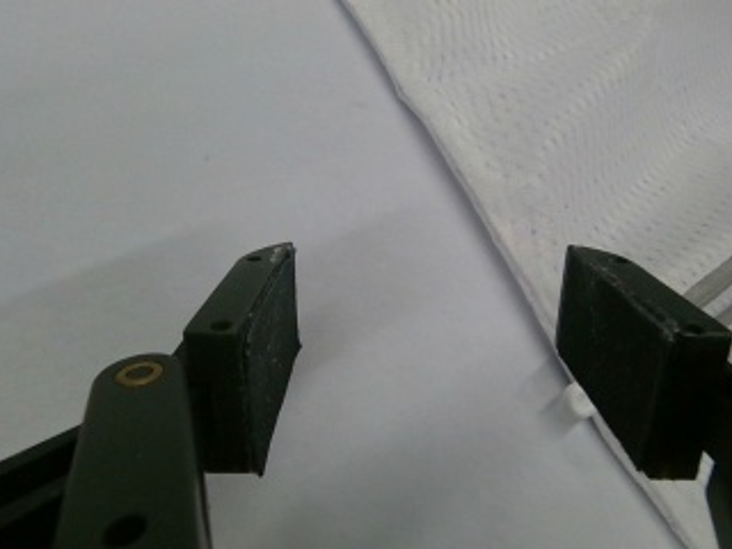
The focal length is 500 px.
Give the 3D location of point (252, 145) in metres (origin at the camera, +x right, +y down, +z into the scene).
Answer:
(-0.034, -0.039, 0.152)

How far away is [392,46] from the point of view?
186 millimetres

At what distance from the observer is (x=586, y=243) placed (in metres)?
0.180

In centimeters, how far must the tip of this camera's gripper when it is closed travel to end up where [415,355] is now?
3.9

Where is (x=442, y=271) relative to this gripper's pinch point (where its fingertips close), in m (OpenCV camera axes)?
(0.011, -0.003, 0.045)

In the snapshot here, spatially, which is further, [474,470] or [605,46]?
[605,46]

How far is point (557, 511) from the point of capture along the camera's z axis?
140 millimetres

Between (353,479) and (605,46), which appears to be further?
(605,46)

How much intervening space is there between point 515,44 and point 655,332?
174 millimetres

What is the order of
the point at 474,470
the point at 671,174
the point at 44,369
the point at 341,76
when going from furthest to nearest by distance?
the point at 671,174 > the point at 341,76 > the point at 474,470 > the point at 44,369

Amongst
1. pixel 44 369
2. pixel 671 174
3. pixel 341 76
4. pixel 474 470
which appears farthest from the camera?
pixel 671 174

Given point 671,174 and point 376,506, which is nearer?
point 376,506

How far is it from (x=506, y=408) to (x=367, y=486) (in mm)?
47

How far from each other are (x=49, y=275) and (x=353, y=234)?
0.080 metres

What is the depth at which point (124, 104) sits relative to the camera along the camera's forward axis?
146mm

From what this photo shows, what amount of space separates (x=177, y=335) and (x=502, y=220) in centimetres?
11.0

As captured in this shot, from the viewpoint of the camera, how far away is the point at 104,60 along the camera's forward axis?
14.9cm

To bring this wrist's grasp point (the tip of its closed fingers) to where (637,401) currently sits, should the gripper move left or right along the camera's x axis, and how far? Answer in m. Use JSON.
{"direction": "right", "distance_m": 0.030}

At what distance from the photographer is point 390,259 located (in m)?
0.152

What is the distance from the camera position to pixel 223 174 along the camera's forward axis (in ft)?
0.478

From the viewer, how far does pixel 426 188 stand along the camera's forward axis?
0.166 meters

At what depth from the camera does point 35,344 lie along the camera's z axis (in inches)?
4.64

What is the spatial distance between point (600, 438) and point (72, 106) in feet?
0.606

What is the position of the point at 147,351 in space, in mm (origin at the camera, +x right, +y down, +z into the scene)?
(-54, 19, 125)

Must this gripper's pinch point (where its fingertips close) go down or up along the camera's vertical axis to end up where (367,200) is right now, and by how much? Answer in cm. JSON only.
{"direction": "up", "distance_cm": 2.5}

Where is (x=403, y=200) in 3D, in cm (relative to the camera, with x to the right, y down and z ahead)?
(1.2, -2.4, 16.1)
